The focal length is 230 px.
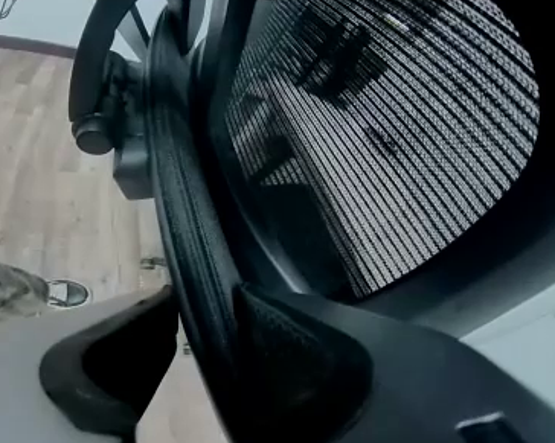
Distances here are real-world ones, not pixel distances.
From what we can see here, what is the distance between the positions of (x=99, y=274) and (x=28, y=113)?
2.998ft

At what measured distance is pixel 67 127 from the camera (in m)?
0.755

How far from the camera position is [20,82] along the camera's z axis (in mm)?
587

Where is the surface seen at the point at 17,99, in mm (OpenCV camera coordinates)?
(-1287, -569, 569)

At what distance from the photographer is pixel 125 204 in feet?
2.844

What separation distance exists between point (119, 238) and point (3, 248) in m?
0.458

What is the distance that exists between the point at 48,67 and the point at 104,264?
1303 millimetres

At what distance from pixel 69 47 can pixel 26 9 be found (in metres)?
0.395

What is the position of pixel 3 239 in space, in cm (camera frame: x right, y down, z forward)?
(-93.9, 13.4, 46.6)

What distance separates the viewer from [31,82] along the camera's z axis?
635 millimetres

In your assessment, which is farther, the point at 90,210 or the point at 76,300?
the point at 90,210

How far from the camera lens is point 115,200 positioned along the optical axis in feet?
2.748

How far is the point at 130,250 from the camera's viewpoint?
0.820 metres

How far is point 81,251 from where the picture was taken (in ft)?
2.215

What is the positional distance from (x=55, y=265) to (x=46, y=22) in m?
1.512

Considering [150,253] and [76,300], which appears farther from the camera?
[150,253]

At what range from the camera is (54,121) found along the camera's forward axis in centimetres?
70.7

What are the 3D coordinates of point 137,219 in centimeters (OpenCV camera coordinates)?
(-59.7, 1.4, 88.6)

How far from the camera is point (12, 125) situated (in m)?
0.544

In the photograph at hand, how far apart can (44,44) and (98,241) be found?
1.400m
